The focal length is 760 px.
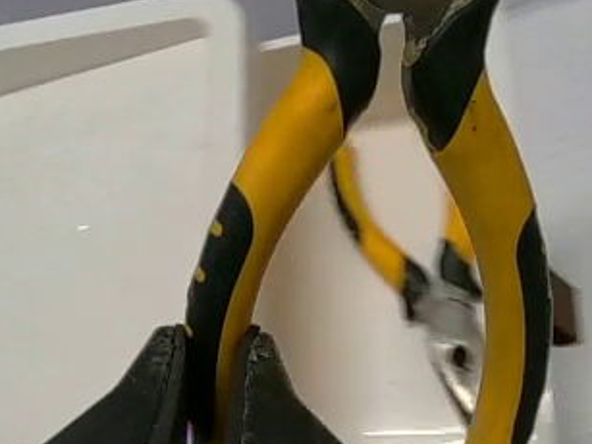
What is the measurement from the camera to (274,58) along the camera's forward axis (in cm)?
33.0

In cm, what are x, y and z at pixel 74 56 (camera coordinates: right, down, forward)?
(-10.0, -7.4, 34.0)

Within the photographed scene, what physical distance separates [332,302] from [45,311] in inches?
5.33

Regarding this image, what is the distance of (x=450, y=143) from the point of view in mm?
136

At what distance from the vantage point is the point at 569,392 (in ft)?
1.447

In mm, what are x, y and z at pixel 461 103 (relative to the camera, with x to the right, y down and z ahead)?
(28, -20, 132)

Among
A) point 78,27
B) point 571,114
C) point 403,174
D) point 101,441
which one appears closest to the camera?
point 101,441

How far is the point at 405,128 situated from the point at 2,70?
19.4 centimetres

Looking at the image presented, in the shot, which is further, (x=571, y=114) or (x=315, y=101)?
(x=571, y=114)

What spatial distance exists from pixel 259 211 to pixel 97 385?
0.179 meters

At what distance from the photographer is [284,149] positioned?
0.396 ft

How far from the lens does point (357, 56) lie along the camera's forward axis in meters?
0.124

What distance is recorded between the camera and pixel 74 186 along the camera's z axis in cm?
32.1

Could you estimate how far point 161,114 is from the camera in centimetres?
32.0

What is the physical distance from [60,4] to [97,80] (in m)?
0.233

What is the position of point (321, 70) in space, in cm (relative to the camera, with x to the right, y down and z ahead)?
(0.4, -2.4, 12.2)

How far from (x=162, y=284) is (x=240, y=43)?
0.335 ft

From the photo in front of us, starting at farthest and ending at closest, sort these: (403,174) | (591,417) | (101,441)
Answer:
(591,417) → (403,174) → (101,441)

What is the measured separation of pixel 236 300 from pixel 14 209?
0.235 m

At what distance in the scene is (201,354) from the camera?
0.414 ft

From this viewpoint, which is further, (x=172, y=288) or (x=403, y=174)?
(x=403, y=174)

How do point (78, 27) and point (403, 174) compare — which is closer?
point (78, 27)

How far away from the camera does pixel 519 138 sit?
0.524 meters
